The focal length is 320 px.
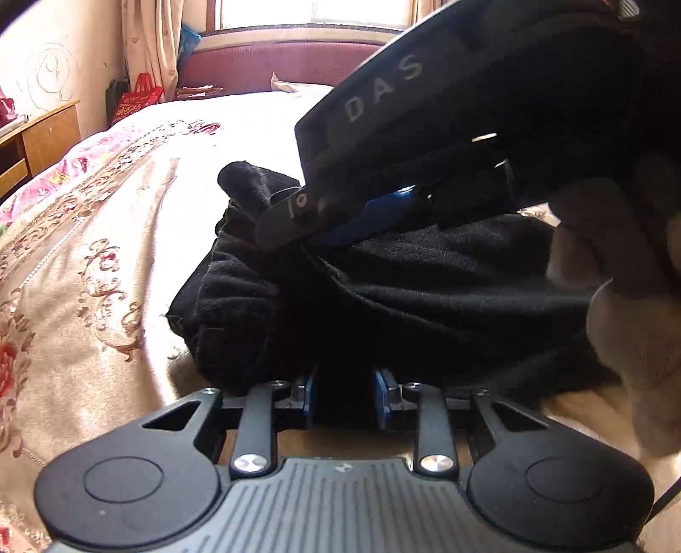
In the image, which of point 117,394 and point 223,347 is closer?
point 223,347

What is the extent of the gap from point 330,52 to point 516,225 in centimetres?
205.9

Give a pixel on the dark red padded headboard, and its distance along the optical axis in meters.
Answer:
(298, 63), 1.609 meters

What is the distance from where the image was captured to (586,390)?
6.66 inches

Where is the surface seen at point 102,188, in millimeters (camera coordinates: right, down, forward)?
(-402, -180, 396)

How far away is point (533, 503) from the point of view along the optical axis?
0.139 feet

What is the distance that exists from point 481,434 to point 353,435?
91mm

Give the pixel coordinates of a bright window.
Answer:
(315,12)

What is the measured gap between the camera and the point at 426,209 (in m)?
0.12

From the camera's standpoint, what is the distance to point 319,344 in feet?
0.50

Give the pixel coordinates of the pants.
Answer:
(425, 297)

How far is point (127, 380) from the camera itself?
0.554 feet

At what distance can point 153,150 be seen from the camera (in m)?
0.47

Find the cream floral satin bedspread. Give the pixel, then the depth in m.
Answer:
[85,276], 0.225 m

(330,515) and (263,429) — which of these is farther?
(263,429)

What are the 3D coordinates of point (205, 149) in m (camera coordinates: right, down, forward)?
(-0.218, -0.232, 0.434)

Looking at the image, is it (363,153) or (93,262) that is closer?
(363,153)

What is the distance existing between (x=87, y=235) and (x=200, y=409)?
32.9 centimetres

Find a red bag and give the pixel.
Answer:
(136, 98)

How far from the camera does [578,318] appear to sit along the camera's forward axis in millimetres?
158

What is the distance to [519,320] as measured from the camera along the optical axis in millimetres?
164

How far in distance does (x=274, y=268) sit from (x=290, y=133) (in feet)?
1.64
